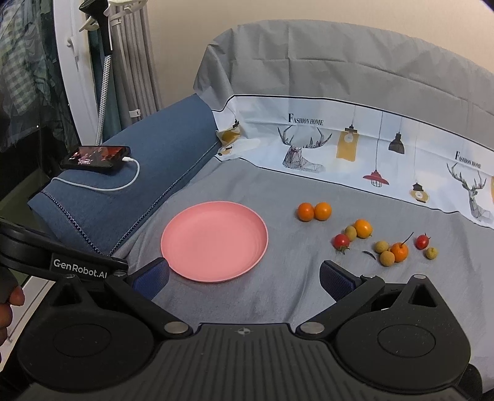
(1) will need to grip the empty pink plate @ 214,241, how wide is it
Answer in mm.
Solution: 201 mm
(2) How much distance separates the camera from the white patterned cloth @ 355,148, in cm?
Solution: 65.5 cm
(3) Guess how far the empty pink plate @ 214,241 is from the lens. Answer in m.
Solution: 0.441 m
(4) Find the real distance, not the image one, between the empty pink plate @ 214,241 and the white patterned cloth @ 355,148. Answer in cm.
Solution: 52.3 cm
